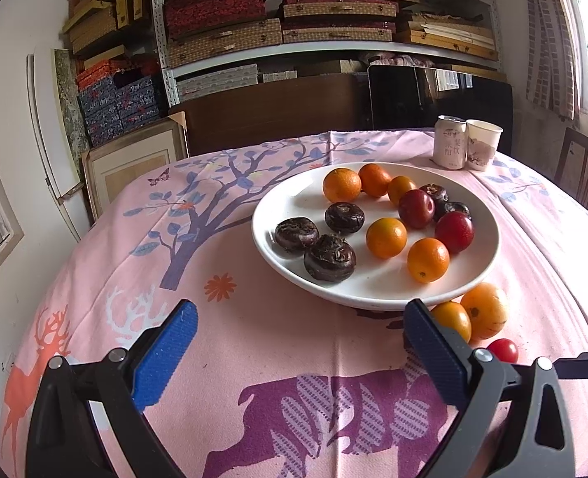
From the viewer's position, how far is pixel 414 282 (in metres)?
0.190

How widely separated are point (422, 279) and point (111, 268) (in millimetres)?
338

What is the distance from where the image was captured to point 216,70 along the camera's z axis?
974 mm

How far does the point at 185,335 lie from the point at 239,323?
10.1 cm

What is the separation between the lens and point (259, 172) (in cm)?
44.4

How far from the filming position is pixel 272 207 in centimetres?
28.3

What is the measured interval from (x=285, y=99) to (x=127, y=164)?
2.727ft

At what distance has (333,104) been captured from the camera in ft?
3.389

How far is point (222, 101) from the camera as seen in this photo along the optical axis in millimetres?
999

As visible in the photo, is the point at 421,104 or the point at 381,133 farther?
the point at 421,104

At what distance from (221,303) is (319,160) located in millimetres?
325

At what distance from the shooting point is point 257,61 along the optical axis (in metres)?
1.016

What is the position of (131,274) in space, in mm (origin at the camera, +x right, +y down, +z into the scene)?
(-189, 42, 250)

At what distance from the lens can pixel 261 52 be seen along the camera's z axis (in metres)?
0.900

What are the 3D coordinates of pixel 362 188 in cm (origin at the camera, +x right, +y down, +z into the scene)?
(8.6, -6.3, 30.6)

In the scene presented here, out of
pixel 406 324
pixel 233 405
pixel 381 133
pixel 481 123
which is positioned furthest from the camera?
pixel 381 133

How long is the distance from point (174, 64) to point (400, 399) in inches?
51.85

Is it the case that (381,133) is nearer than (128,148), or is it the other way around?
(381,133)

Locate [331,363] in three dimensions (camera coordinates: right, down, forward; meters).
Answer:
(0.025, 0.085, 0.158)

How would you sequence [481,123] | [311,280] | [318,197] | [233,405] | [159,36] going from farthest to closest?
1. [159,36]
2. [481,123]
3. [318,197]
4. [311,280]
5. [233,405]

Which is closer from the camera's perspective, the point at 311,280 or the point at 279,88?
the point at 311,280

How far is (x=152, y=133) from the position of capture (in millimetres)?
978

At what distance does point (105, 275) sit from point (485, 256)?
405 millimetres
